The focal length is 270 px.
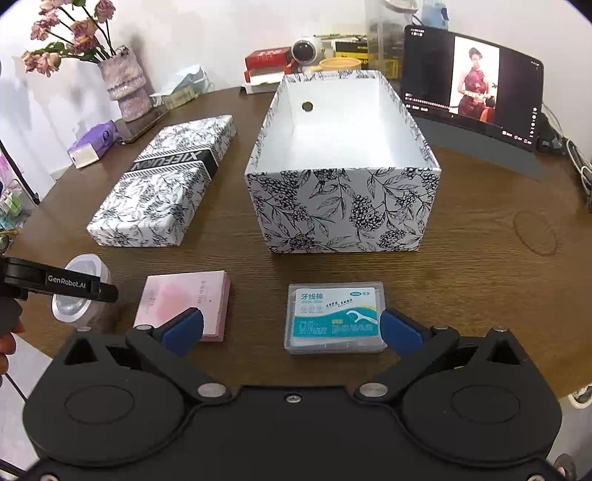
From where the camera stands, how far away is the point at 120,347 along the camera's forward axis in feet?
0.232

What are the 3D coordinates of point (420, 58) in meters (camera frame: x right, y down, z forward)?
(0.237, -0.339, 0.383)

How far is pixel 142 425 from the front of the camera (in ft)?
0.127

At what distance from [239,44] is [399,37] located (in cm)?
43.1

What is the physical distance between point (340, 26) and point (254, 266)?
654mm

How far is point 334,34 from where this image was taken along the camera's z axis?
0.537m

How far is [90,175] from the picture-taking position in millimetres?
508

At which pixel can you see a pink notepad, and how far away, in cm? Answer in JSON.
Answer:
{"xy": [184, 299], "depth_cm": 23.9}

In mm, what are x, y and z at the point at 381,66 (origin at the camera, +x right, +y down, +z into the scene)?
(198, -390, 496)

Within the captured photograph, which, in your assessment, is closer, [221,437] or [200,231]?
[221,437]

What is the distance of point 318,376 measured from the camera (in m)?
0.198

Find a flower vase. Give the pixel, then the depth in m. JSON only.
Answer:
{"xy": [127, 92], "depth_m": 0.620}

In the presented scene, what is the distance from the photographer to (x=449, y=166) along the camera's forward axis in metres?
0.337

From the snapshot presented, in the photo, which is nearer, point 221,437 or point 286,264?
point 221,437

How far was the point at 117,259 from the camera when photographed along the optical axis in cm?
31.2

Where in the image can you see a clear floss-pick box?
(335,318)

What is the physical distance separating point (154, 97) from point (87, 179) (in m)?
0.397

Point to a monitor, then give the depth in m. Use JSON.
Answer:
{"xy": [473, 89], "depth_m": 0.358}

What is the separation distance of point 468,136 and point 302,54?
43.5 cm

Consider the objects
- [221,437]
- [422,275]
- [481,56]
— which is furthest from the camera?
[481,56]

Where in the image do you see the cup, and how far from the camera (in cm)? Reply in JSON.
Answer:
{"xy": [74, 307], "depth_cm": 20.0}

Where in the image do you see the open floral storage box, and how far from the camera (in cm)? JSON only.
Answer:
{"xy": [344, 207], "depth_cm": 22.2}

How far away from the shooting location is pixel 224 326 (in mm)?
237
